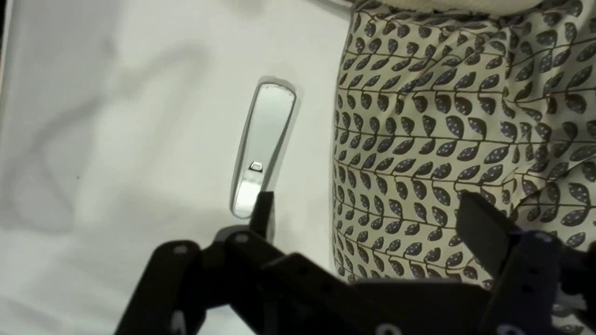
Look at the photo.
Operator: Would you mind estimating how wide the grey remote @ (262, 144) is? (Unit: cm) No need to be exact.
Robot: Approximately 6 cm.
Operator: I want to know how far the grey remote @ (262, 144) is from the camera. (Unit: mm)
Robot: Approximately 413 mm.
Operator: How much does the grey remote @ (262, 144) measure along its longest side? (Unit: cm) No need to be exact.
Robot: Approximately 18 cm.
